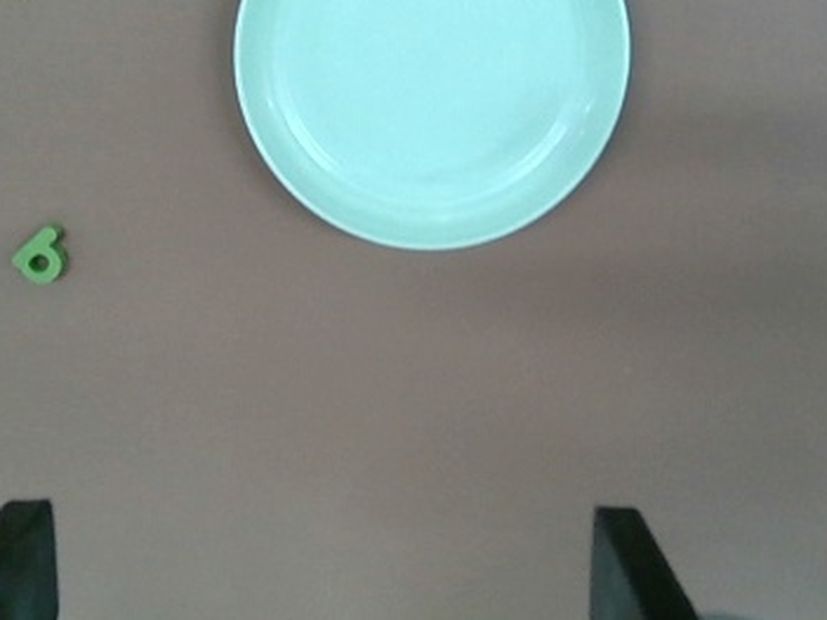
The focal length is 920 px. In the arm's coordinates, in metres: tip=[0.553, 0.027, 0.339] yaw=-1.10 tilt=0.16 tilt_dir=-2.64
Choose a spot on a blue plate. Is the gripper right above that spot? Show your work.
Blue plate: pixel (429, 36)
Spot straight below the gripper: (362, 136)
Error right in the image ≈ 0.036 m
Error up in the image ≈ 0.053 m
Image right, in the arm's axes = (cos(yaw), sin(yaw)) = (cos(-1.10), sin(-1.10)) = (0.454, -0.891)
Image up, in the arm's axes = (-sin(yaw), cos(yaw)) = (0.891, 0.454)
Move = error right × image right + error up × image up = 0.036 × (0.454, -0.891) + 0.053 × (0.891, 0.454) = (0.064, -0.008) m
Goal = tip + move = (0.553, 0.027) + (0.064, -0.008) = (0.617, 0.019) m
Length of the move = √(0.064² + (-0.008)²) = 0.064 m
Lined up (within 0.02 m)? 0.064 ≥ 0.02, so no
